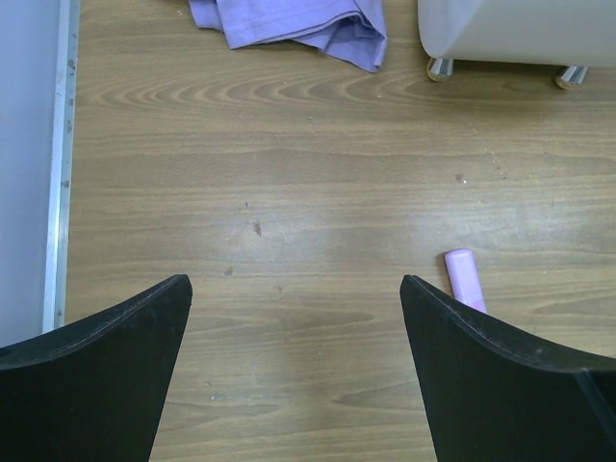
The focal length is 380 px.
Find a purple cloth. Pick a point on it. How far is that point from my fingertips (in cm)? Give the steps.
Where the fingertips would meet: at (294, 283), depth ~ 14.9 cm
Purple cloth: at (347, 29), depth ~ 35.6 cm
Forward = object depth - fingertip depth = 35.6 - 14.9 = 20.7 cm
Right of the fingertips ~ 4.2 cm
Down from the fingertips ~ -21.5 cm
Total distance = sqrt(forward**2 + right**2 + down**2) = sqrt(20.7**2 + 4.2**2 + (-21.5)**2) = 30.1 cm
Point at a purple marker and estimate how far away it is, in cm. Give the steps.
Position in the image: (460, 262)
Edges: (452, 285), (478, 279)
Size in the image = sqrt((478 - 452)**2 + (285 - 279)**2) = 27 px
Physical size ~ 2.3 cm
Distance = focal length * physical size / size in the image = 380 * 2.3 / 27 = 32.4 cm
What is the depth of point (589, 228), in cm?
35.1
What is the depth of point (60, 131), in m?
0.367
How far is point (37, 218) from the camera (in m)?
0.367
